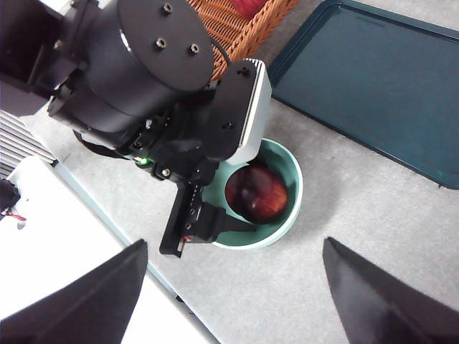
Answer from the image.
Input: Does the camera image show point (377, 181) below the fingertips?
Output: no
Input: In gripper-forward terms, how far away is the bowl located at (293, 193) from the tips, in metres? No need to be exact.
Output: 0.18
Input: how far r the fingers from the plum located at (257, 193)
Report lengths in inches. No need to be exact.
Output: 7
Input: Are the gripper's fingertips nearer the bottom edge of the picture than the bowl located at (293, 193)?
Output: yes
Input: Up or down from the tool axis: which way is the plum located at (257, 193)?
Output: down
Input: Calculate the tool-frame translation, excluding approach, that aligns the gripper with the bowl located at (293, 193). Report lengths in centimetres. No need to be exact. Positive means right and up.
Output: +6, -6
